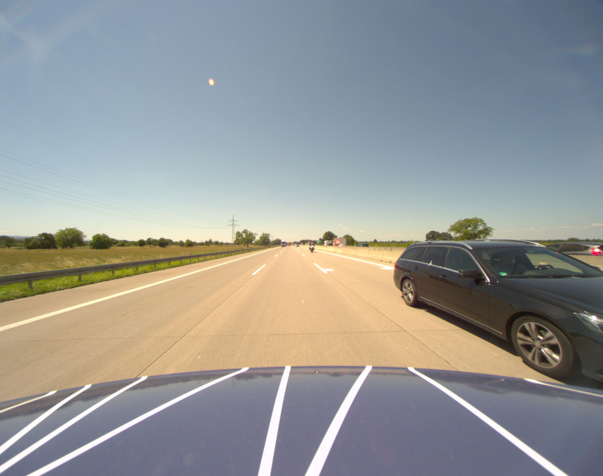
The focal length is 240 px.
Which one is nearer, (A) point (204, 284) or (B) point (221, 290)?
(B) point (221, 290)

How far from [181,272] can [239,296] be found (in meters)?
8.93

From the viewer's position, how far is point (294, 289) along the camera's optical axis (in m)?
8.59

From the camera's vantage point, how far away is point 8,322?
16.8ft

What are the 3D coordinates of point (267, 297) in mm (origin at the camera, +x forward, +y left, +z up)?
(7392, 1112, -1865)

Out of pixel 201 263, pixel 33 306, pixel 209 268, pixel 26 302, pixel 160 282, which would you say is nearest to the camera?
pixel 33 306

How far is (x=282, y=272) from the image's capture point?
1388cm

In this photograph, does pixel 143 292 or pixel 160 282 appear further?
pixel 160 282

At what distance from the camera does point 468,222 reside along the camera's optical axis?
83368 millimetres

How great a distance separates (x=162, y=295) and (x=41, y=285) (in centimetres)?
664

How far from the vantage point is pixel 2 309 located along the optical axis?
6.41 m

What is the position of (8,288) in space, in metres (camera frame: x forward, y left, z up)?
(7.29, 9.72, -1.67)

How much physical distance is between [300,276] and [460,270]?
7.24 m

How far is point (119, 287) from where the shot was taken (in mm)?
9831

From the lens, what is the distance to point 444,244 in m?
49.6

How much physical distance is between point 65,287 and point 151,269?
646 centimetres

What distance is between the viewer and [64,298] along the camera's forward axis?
7698 mm

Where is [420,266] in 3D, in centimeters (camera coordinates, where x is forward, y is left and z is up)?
(644, -308, -77)

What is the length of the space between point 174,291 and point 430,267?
27.8 feet

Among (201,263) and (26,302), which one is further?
(201,263)

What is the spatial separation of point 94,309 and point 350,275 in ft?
32.2

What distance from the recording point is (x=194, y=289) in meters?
8.88

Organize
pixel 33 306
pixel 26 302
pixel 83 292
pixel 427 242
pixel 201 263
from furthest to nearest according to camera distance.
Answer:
pixel 427 242 → pixel 201 263 → pixel 83 292 → pixel 26 302 → pixel 33 306
